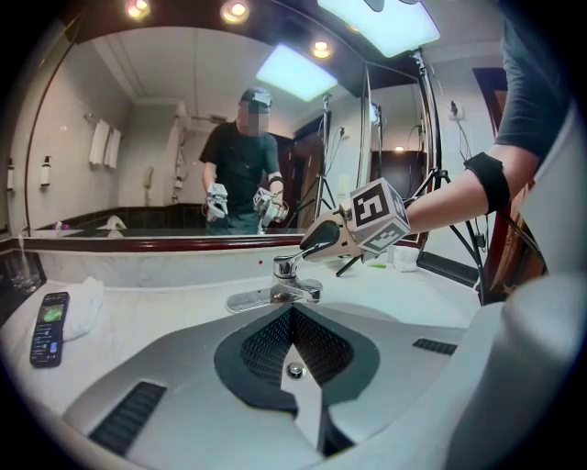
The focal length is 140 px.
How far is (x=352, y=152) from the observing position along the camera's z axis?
0.93m

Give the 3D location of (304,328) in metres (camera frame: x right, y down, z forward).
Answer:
(0.009, 0.061, 0.079)

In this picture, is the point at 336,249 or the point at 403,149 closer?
the point at 336,249

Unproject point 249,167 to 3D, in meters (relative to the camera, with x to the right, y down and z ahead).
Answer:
(-0.288, -0.471, 0.915)

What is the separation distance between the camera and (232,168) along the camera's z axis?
86.0 centimetres

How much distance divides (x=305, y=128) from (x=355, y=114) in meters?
1.15

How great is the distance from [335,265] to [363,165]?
76.7 cm

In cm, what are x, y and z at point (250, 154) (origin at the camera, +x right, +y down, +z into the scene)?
(-28.0, -56.1, 89.0)

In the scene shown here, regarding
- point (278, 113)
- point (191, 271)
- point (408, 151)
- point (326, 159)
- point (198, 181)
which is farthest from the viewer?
point (198, 181)

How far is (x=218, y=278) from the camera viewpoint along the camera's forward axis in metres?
0.34

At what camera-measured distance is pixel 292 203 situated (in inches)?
88.10

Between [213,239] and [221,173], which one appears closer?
[213,239]

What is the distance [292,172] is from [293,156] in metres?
0.26

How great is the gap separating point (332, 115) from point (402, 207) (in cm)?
141.6

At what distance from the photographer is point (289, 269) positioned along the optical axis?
0.989 ft

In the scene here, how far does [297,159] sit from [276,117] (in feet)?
2.26

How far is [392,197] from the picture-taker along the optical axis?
0.15 metres

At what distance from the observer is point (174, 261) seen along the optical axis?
0.894 ft

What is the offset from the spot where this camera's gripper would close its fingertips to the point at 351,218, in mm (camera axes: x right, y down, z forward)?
(92, -78, 104)

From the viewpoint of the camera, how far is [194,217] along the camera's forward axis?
76.33 inches

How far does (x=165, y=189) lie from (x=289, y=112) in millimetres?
1846

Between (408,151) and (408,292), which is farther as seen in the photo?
(408,151)

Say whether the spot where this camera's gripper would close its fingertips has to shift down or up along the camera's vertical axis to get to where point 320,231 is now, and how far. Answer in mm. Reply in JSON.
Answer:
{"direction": "up", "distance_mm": 57}

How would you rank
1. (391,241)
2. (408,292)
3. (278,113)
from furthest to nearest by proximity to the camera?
1. (278,113)
2. (408,292)
3. (391,241)

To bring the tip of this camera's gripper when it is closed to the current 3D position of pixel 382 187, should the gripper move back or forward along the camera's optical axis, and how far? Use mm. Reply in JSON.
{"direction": "forward", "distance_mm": 53}

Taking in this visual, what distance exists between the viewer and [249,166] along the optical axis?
2.983ft

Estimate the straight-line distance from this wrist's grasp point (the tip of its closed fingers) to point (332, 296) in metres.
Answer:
0.29
